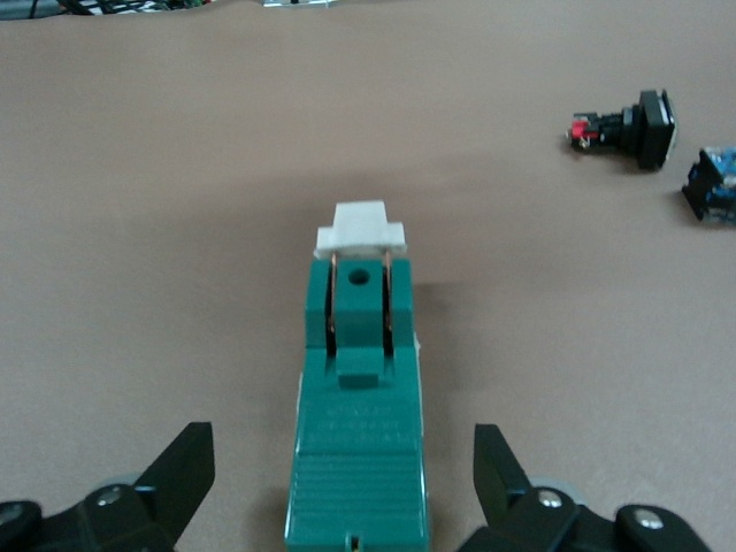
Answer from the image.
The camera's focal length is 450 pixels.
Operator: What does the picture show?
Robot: A teal plastic device with a white end piece lies between two black gripper fingers on a beige surface, with two small dark components off to the right.
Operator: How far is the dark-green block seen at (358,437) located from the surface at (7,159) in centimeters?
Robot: 36.2
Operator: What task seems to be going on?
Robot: Picking up the teal device
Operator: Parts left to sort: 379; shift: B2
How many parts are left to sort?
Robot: 379 parts
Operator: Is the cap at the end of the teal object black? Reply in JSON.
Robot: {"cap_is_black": false, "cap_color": "white"}
